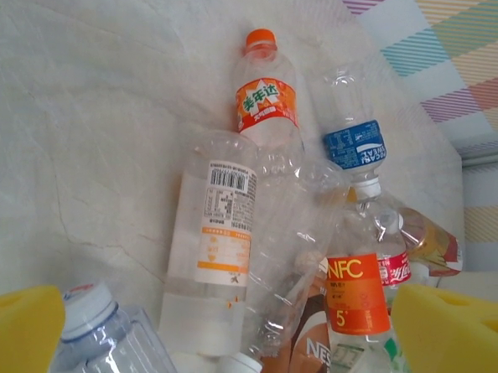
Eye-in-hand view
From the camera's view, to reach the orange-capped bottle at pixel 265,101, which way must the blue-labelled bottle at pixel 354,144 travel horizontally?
Left.
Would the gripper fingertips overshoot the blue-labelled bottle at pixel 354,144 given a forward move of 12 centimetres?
No.
